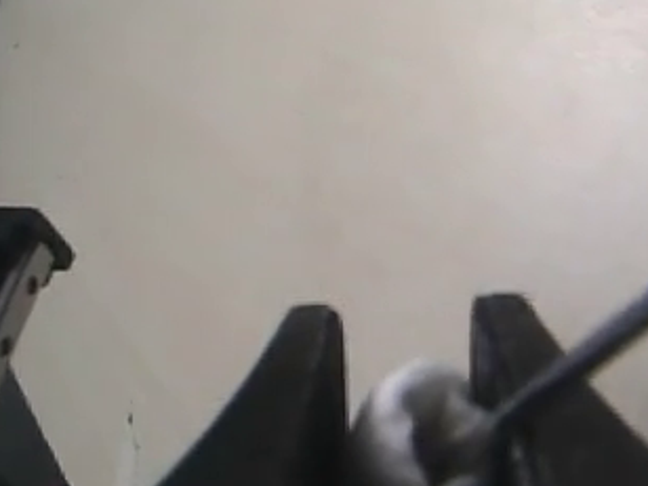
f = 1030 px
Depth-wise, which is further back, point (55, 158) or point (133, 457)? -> point (55, 158)
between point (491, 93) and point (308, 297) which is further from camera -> point (308, 297)
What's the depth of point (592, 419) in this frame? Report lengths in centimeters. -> 9.0
